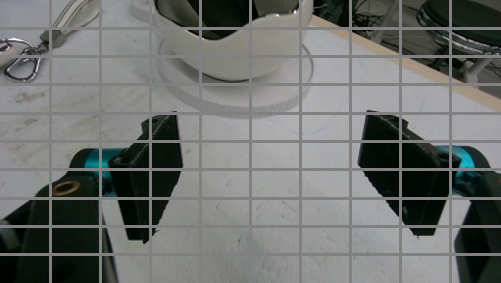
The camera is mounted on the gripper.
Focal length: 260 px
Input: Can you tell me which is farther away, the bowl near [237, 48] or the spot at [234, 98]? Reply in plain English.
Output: I'd go with the spot at [234, 98].
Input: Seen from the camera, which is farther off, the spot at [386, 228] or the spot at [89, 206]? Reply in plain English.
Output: That's the spot at [386, 228].
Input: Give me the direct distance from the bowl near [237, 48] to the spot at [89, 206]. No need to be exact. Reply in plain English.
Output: Just about 6 in.
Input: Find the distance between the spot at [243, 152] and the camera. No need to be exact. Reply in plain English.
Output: Estimated at 8 in.
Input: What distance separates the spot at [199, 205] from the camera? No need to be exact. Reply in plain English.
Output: It's about 7 in away.
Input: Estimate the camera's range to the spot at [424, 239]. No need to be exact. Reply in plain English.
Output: I'd say 7 in.
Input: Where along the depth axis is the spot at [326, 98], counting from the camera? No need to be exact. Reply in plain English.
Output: It's 11 in away.
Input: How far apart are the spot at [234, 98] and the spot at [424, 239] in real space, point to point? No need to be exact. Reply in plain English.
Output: I'd say 7 in.
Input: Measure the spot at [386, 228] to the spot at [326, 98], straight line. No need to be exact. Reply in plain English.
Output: About 5 in apart.
